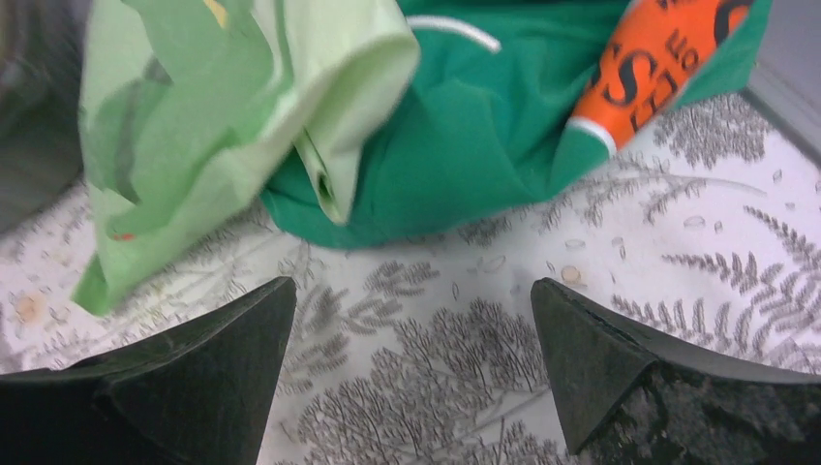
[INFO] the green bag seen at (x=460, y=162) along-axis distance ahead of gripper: 2.2 centimetres
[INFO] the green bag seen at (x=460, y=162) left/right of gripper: right
